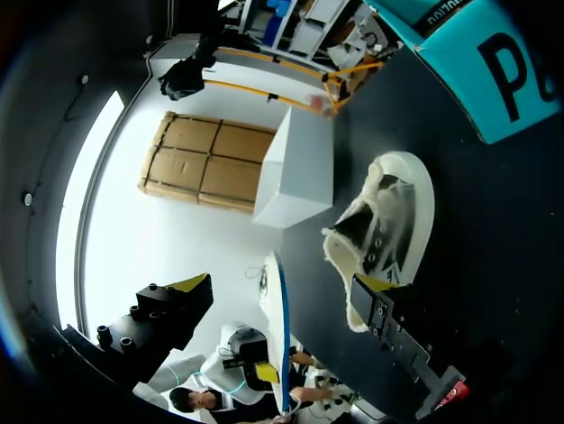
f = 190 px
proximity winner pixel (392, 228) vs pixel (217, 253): pixel (392, 228)
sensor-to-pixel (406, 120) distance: 0.25 meters
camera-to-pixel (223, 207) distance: 1.52 meters
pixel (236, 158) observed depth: 1.55 meters
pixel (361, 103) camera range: 0.39 meters
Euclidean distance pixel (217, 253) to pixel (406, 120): 1.52 meters
